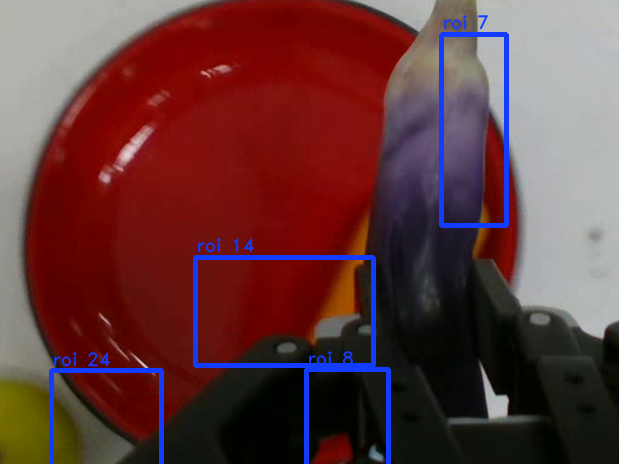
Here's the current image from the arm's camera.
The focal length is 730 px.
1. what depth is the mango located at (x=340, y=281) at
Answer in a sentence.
It's roughly 14.7 inches from the lens.
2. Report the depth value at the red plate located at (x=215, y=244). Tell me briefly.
15.2 inches from the camera.
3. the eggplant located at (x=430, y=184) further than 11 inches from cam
no
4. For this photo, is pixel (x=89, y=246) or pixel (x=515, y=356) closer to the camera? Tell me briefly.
pixel (x=515, y=356)
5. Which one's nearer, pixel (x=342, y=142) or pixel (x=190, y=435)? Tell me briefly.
Pixel (x=190, y=435), I think.
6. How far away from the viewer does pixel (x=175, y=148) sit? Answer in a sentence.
It's roughly 15.4 inches from the lens.
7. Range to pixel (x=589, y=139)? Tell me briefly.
Estimated at 15.4 inches.
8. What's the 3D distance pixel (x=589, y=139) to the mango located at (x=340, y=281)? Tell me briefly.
About 6.1 inches, straight-line.
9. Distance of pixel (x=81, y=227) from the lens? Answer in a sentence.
It's about 15.1 inches away.
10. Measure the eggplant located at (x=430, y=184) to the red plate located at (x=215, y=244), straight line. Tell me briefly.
8.9 inches
